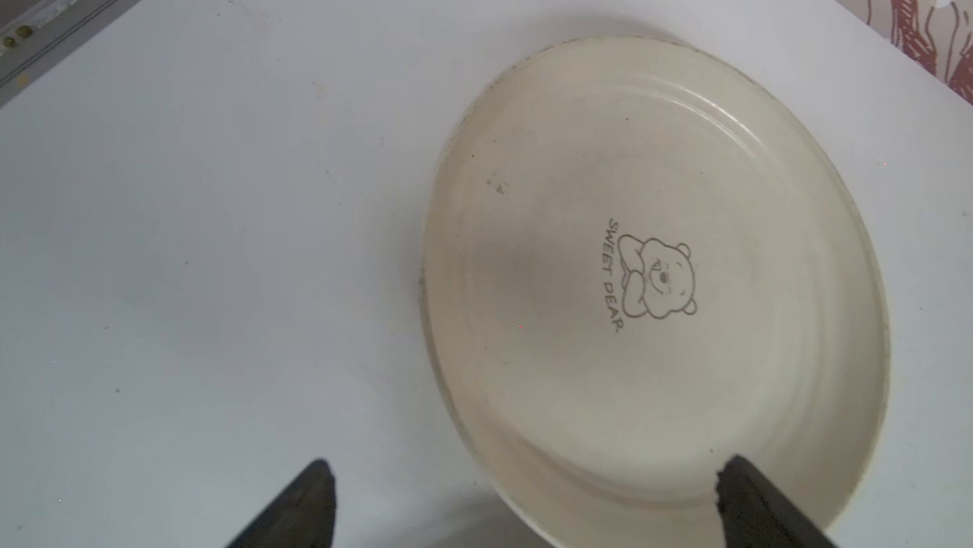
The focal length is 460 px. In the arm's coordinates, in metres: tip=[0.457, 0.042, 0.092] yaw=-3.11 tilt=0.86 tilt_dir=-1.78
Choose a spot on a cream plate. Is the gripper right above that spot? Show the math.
Cream plate: pixel (652, 283)
Where the gripper would land: (471, 455)
Offset right in the image ~ 0.082 m
Offset up in the image ~ 0.060 m
Image right, in the arm's axes = (cos(yaw), sin(yaw)) = (cos(-3.11), sin(-3.11)) = (-1.000, -0.032)
Image up, in the arm's axes = (-sin(yaw), cos(yaw)) = (0.032, -1.000)
Move = offset right * image right + offset up * image up = 0.082 * (-1.000, -0.032) + 0.060 * (0.032, -1.000) = (-0.080, -0.063) m
New position = tip + move = (0.457, 0.042) + (-0.080, -0.063) = (0.377, -0.021) m
Distance to move = sqrt((-0.080)**2 + (-0.063)**2) = 0.102 m
Lined up (within 0.02 m)? 0.102 >= 0.02, so no
